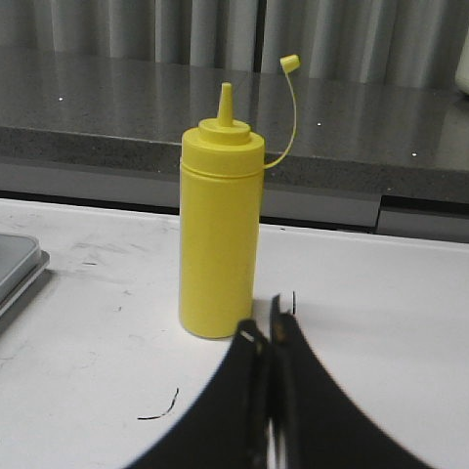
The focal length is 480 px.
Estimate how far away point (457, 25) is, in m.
1.094
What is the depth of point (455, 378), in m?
0.380
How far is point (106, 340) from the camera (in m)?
0.388
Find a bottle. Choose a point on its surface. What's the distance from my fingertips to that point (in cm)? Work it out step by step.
Where the fingertips would meet: pixel (271, 355), depth ~ 11.7 cm
Bottle: pixel (221, 180), depth ~ 33.5 cm
Ahead = object depth - fingertip depth = 33.5 - 11.7 = 21.8 cm
Right of the fingertips ~ -2.9 cm
Down from the fingertips ~ -6.2 cm
Straight-line distance = sqrt(ahead**2 + right**2 + down**2) = sqrt(21.8**2 + (-2.9)**2 + (-6.2)**2) = 22.8 cm
